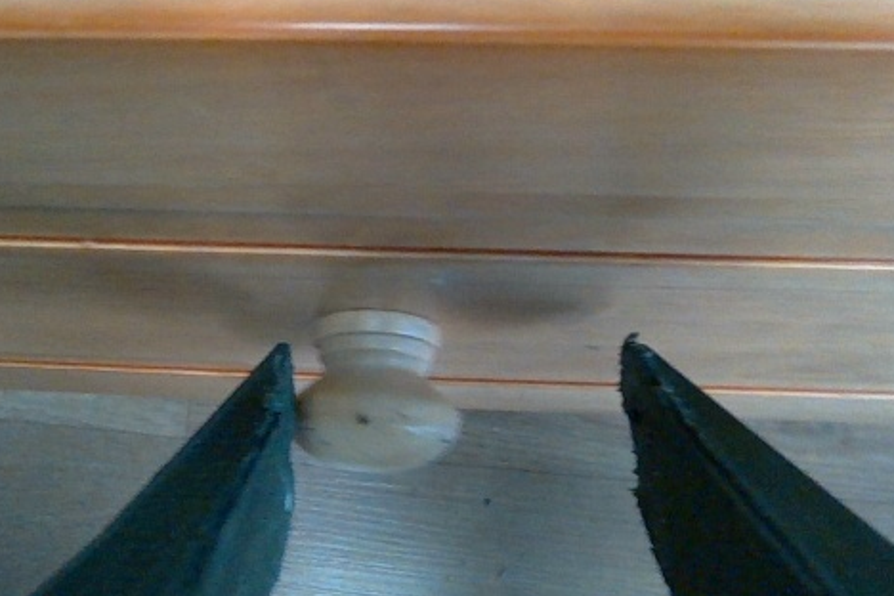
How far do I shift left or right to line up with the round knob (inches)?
Left: 0.4 inches.
